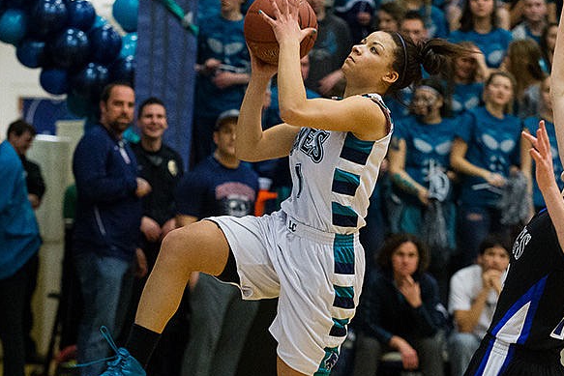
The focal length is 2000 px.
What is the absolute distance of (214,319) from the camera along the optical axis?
14.1 metres

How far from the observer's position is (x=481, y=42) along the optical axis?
16887mm

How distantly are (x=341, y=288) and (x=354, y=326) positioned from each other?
6.72 m

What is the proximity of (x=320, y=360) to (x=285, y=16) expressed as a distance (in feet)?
4.52

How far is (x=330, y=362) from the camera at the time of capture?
26.5 ft

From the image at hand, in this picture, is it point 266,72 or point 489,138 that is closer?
point 266,72

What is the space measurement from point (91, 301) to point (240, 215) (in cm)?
120

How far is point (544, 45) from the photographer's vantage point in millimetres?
17646

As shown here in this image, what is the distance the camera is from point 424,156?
49.9 ft

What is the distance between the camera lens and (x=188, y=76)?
15587 mm

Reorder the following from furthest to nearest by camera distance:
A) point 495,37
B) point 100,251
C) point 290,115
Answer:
point 495,37 → point 100,251 → point 290,115

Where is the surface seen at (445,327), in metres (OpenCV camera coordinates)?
(1.18, 1.01, 14.45)

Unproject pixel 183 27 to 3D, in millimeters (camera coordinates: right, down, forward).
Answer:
(-772, -1257, 15633)

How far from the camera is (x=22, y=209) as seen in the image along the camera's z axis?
1476cm

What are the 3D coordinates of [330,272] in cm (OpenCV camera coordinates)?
(19, 33, 793)

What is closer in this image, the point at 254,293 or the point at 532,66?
the point at 254,293

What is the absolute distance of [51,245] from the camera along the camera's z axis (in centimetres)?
1868

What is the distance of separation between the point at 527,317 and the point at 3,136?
823 inches

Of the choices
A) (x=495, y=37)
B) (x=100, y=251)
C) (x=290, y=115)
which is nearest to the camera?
(x=290, y=115)

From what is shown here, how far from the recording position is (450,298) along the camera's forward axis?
1476 centimetres

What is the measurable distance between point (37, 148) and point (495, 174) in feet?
18.1

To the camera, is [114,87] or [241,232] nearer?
[241,232]

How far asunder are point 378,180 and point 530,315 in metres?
8.09
